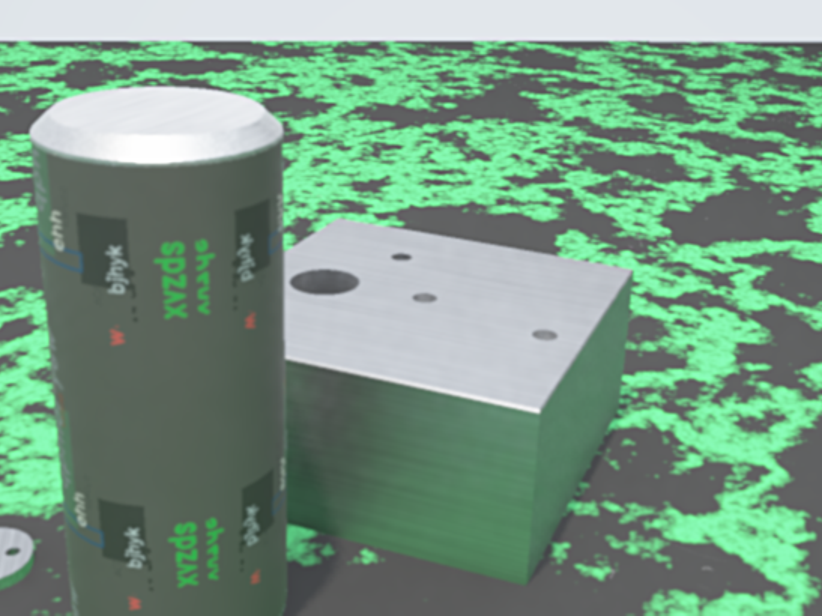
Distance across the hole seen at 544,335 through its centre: 8 mm
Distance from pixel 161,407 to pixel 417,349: 95 mm
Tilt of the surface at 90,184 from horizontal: 90°
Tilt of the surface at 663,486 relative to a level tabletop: 0°
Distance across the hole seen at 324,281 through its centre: 23 mm
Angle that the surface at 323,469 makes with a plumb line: 0°
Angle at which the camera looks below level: 23°
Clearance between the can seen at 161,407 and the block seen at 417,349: 20 mm
